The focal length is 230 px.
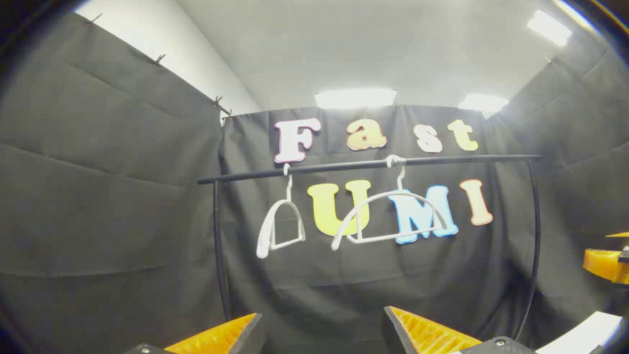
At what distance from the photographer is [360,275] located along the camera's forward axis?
964mm

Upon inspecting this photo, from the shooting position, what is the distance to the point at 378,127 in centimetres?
133.7

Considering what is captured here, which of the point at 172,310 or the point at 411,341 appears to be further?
the point at 172,310

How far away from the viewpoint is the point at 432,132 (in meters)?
1.260

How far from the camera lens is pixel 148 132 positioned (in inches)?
32.40

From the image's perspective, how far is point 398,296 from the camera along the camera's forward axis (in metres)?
0.888

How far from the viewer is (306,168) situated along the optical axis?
1.741 feet

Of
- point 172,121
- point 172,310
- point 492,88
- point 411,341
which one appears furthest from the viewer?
point 492,88

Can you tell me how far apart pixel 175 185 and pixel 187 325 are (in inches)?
29.50

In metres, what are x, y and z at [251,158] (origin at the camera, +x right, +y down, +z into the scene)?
(-0.370, -0.126, 1.310)

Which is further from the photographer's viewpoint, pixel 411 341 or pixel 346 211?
pixel 346 211

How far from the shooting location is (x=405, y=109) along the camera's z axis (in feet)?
4.471

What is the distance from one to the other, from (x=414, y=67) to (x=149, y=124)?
98.84 inches

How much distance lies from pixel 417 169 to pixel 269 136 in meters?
0.881

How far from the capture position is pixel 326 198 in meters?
1.175

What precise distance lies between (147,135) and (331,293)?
3.873ft

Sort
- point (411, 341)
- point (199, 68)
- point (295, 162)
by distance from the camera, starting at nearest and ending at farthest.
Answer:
point (411, 341) < point (295, 162) < point (199, 68)

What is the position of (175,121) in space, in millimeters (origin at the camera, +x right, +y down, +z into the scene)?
(-716, -343, 1004)

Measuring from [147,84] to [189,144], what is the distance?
0.451 metres

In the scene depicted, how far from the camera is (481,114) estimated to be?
1.199 meters

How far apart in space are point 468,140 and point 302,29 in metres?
1.770

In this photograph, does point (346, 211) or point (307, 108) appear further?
point (307, 108)

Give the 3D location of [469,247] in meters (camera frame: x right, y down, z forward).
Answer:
(0.793, 0.389, 0.924)
